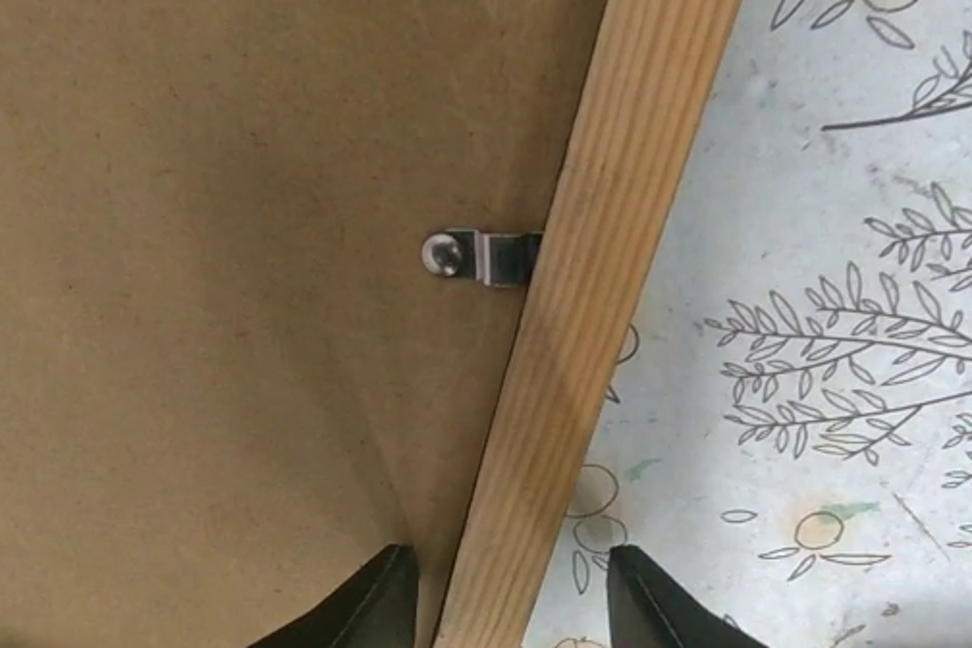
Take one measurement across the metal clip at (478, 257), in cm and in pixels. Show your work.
Real size: about 1.8 cm
Endpoints: (421, 252), (534, 262)
Apparent size = sqrt((534 - 421)^2 + (262 - 252)^2) = 113 px
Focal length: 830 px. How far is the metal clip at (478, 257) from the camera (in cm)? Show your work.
Depth = focal length * real size / apparent size = 830 * 1.8 / 113 = 13.2 cm
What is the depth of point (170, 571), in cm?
16.2
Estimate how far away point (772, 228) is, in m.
0.12
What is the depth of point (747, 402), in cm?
13.9
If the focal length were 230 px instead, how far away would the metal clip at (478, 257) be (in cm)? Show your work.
Depth = focal length * real size / apparent size = 230 * 1.8 / 113 = 3.7 cm
